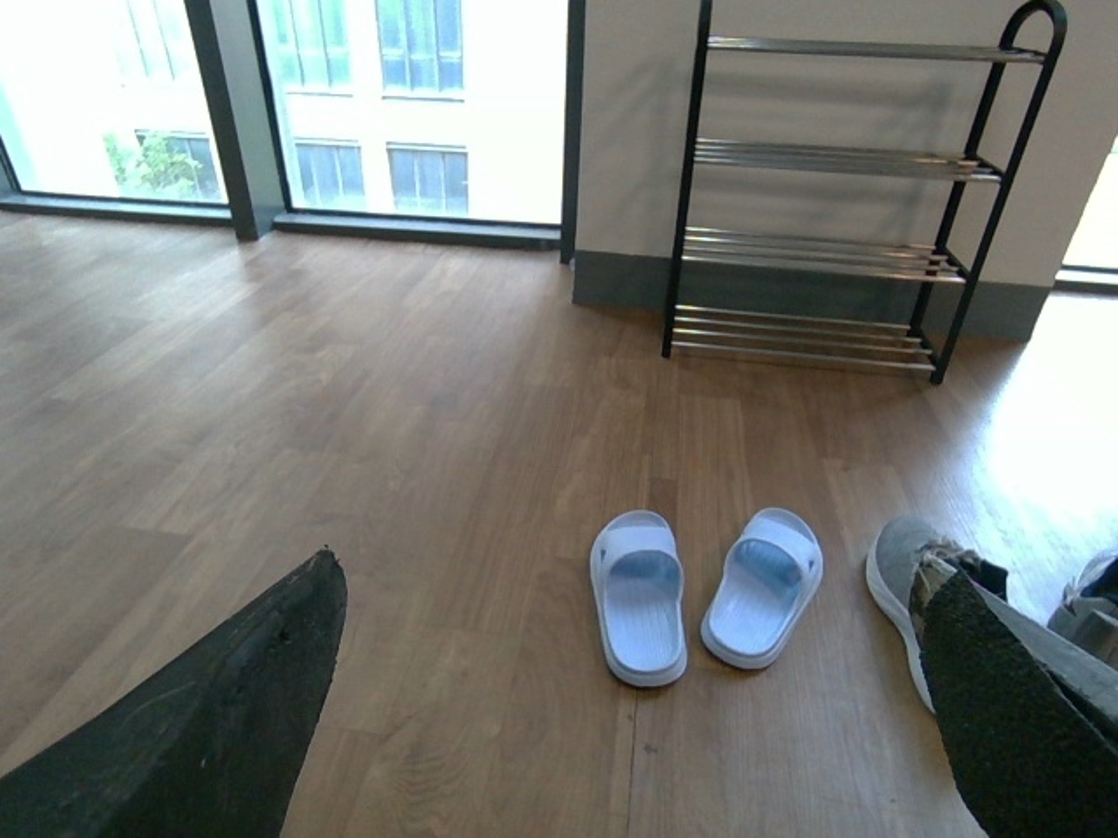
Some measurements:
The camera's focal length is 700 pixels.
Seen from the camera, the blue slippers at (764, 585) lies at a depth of 77 cm.
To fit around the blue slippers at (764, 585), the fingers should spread 10 cm.
